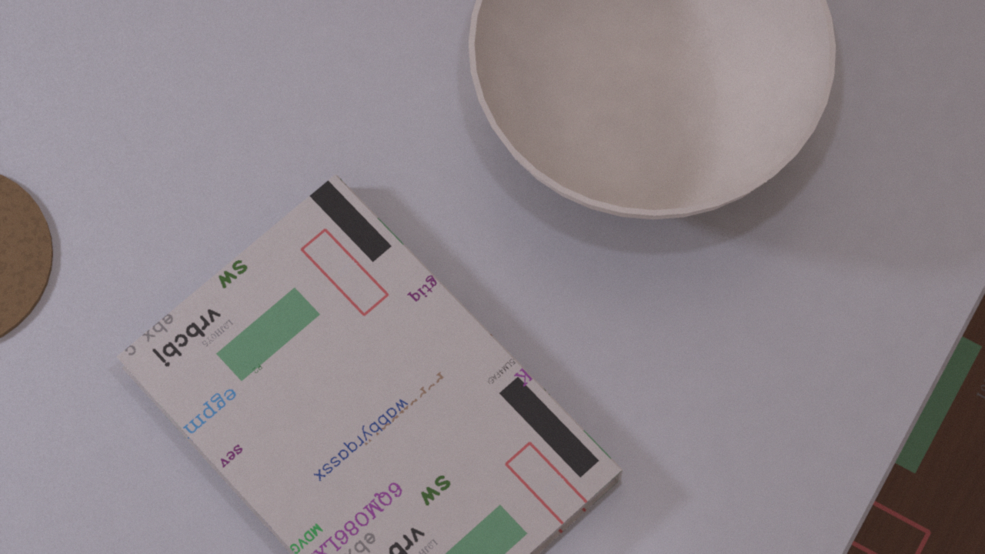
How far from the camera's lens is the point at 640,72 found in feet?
4.083

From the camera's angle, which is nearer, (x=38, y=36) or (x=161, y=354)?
(x=161, y=354)

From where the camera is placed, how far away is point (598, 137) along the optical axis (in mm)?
1232

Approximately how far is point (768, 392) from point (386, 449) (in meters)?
0.196

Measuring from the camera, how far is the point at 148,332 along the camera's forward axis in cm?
118.1

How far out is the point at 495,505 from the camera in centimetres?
114.9

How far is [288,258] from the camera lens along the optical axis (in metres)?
1.194

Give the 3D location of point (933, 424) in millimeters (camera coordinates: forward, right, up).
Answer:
(2031, 382, -128)

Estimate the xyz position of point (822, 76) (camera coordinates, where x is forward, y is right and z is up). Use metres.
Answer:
(1.186, 0.167, 0.101)

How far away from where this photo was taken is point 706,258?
1213mm

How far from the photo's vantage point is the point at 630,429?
118.2cm

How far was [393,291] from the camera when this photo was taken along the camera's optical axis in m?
1.187

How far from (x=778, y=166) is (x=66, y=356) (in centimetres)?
37.3

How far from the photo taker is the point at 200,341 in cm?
117.9

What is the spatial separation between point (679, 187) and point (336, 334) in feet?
0.635

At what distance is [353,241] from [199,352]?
3.81 inches

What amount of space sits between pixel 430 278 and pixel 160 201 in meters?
0.152

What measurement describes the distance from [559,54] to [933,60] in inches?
7.87

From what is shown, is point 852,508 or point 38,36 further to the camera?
point 38,36

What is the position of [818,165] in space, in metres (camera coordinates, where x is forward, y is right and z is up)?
(1.230, 0.171, 0.058)
